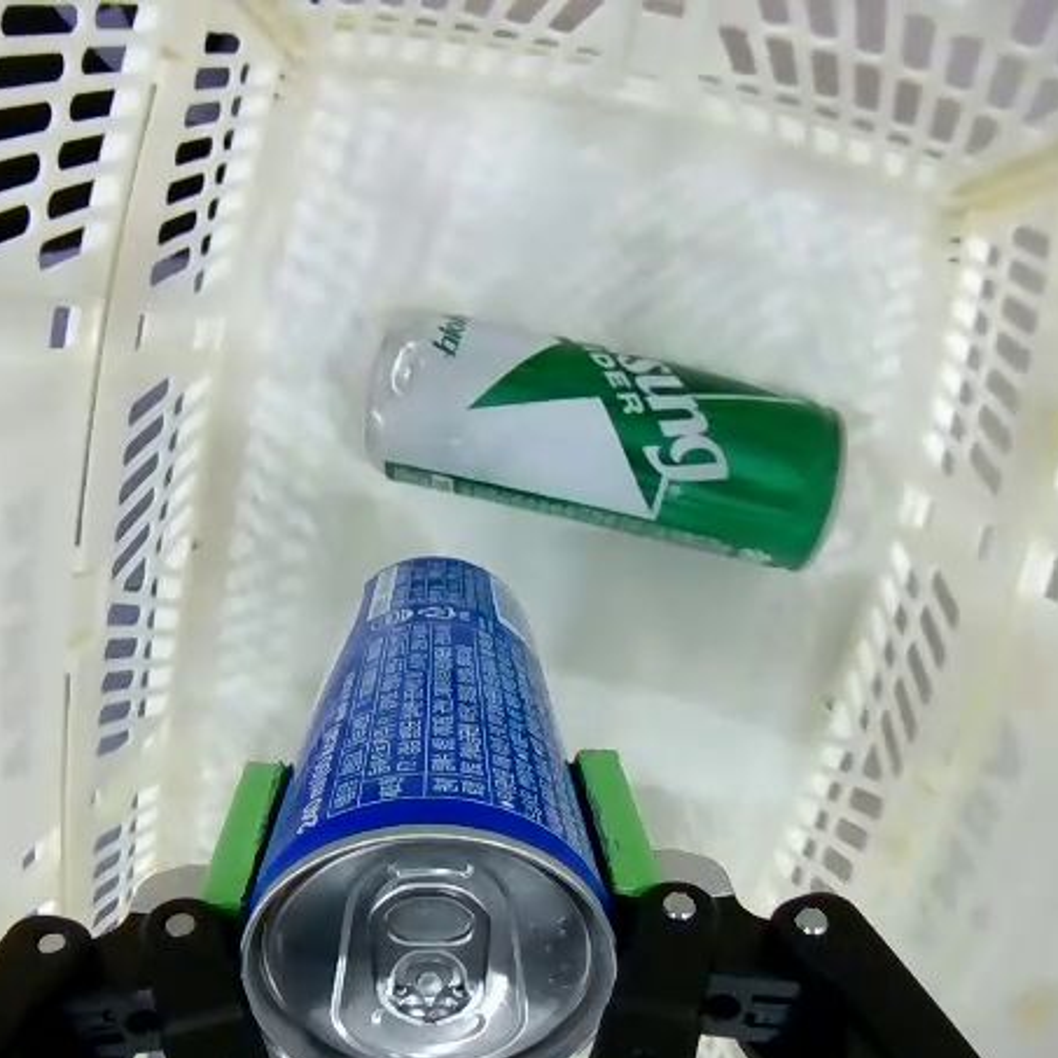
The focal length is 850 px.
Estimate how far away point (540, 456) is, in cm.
22.8
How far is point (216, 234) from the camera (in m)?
0.243
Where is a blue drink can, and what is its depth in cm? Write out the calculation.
Location: (437, 748)
Edges: (274, 823), (585, 823)
Size in the image = 585 - 274 = 311 px
Actual size ≈ 4.4 cm
Depth = focal length × actual size / size in the image = 850 × 4.4 / 311 = 12.0 cm
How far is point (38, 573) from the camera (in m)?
0.190
